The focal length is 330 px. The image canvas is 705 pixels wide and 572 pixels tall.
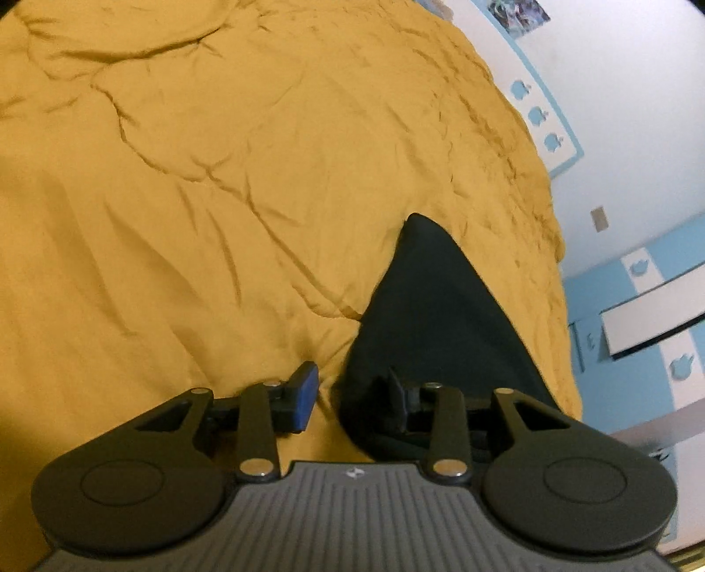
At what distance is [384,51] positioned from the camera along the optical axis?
54.0 cm

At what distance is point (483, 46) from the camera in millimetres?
1197

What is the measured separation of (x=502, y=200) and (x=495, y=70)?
46.25 inches

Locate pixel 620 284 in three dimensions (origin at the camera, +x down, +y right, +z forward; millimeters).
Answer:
(-63, 1685, 1550)

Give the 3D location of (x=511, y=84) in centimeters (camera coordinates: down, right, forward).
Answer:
(-107.3, 81.4, 127.8)

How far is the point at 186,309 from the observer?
0.10 meters

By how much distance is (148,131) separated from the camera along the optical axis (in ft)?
0.37

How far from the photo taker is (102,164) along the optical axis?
0.292 feet

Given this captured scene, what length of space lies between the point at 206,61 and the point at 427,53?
3.202ft

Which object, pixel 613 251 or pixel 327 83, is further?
pixel 613 251

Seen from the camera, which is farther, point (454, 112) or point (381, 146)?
point (454, 112)

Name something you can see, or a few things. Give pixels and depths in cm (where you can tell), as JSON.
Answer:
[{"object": "black pants", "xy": [432, 308], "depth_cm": 20.9}, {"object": "white-and-blue cabinet", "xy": [652, 317]}, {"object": "yellow bed cover", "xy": [220, 176], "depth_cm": 13.8}]

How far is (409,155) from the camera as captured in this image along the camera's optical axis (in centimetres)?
32.9

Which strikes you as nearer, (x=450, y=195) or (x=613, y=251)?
(x=450, y=195)

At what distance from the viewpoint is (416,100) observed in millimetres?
508

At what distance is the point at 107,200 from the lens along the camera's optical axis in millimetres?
86

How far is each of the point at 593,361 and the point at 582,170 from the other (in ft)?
3.59

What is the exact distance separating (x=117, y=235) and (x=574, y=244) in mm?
2309
